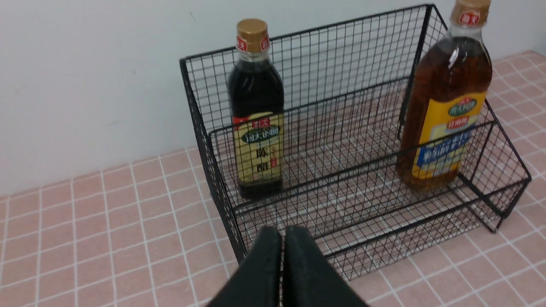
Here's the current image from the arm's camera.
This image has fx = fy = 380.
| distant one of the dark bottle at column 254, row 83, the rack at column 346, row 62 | the rack |
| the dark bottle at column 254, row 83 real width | 6 centimeters |
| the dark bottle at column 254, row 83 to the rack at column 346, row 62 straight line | 32 centimeters |
